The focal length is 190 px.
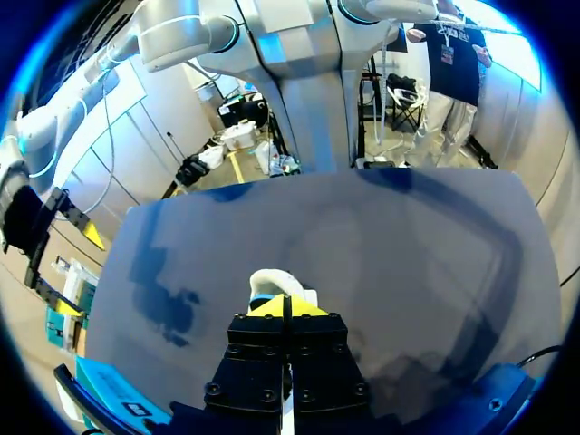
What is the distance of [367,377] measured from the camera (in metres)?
0.199

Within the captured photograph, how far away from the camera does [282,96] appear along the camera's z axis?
0.613 meters

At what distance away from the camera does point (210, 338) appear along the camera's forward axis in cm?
29.4

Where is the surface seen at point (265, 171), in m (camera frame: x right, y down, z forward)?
(-0.226, -0.484, 1.798)

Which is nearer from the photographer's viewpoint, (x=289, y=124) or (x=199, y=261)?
(x=199, y=261)

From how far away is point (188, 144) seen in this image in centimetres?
219.6

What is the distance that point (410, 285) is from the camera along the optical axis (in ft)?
0.874

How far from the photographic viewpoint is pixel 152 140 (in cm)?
166.3

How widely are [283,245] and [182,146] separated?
2.442 m

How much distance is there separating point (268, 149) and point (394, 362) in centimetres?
165.8

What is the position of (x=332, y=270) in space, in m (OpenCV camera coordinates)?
(0.077, 0.085, 0.324)

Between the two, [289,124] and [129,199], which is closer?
[289,124]

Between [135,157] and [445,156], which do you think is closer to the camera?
[445,156]

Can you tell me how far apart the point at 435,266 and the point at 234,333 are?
35.3cm

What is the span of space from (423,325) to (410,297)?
0.057m

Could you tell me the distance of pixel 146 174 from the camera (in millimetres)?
1676

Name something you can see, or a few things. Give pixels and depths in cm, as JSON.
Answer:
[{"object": "shoe", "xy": [273, 280], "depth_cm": 21.2}]

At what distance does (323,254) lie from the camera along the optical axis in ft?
1.138
